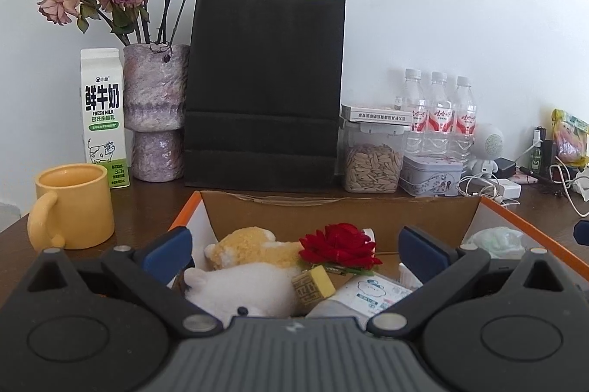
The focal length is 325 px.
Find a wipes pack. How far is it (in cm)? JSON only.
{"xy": [374, 295], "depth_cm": 19.3}
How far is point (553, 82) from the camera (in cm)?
65.2
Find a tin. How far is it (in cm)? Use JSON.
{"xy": [430, 174], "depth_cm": 53.5}
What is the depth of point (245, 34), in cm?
50.0
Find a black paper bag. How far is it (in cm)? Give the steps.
Position in the image: (265, 89)
Edge pixels: (189, 66), (340, 74)
Size in the image = √((340 - 189)² + (74 - 66)²) = 151 px
Physical size ≈ 24.8 cm
Depth = focal length · physical size / size in the image = 325 · 24.8 / 151 = 53.4 cm
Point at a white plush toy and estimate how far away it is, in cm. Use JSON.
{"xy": [246, 287], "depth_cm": 19.3}
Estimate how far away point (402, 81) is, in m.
0.633
